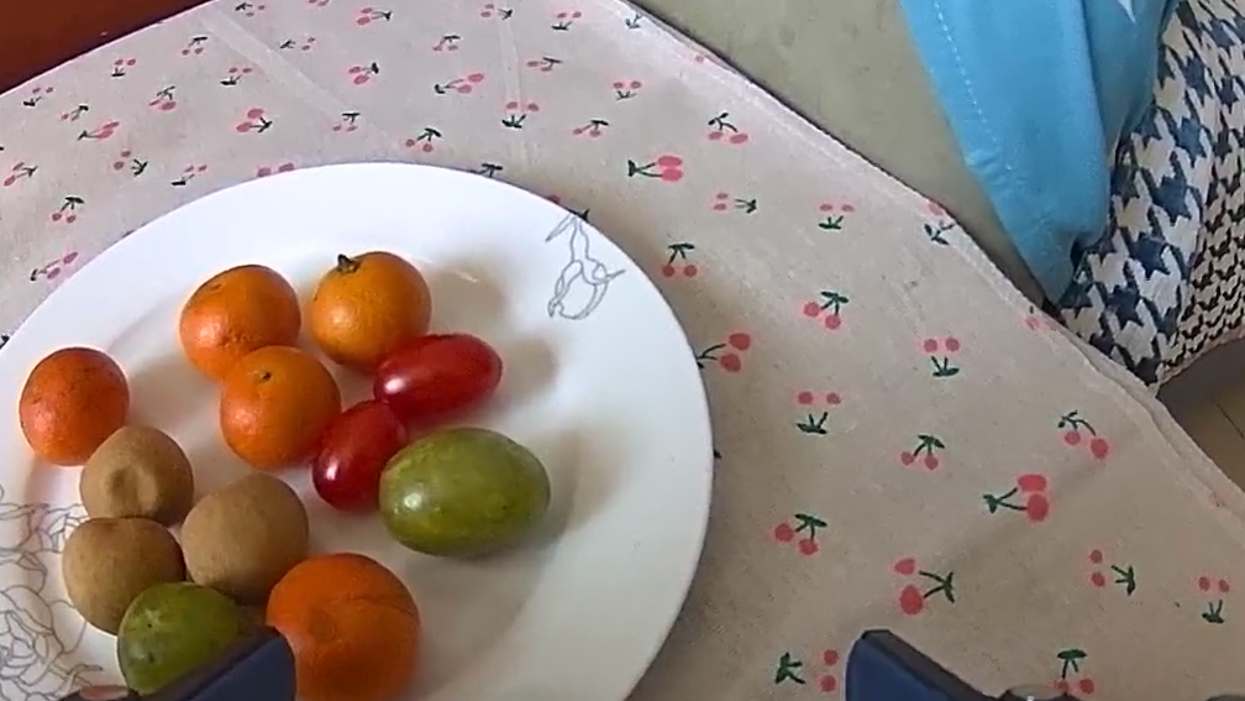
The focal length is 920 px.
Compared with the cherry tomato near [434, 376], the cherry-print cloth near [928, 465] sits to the right in the photo.
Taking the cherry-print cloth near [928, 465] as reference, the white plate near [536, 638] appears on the left side in the photo.
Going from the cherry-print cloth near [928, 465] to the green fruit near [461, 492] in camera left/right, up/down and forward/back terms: 109 mm left, 4 mm down and 27 mm back.
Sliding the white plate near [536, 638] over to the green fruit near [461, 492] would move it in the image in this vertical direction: up.
